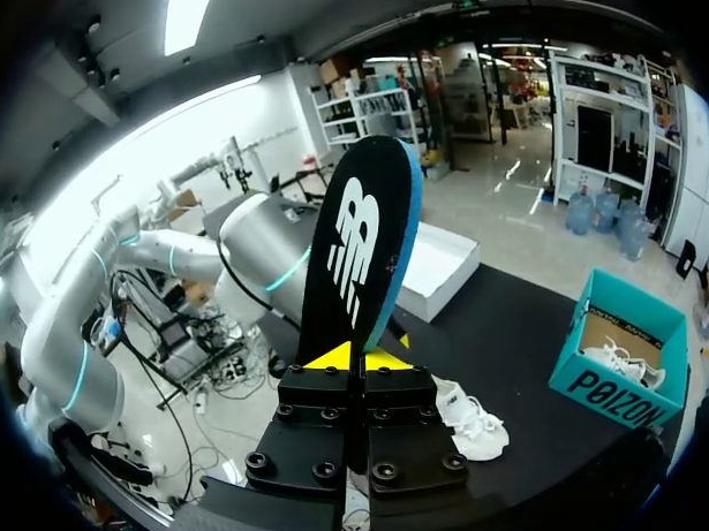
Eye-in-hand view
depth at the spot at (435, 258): 0.84 m
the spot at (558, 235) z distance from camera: 1.73 m
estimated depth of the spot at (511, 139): 4.28 m
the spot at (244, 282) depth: 0.34 m
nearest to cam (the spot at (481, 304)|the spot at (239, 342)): The spot at (481, 304)
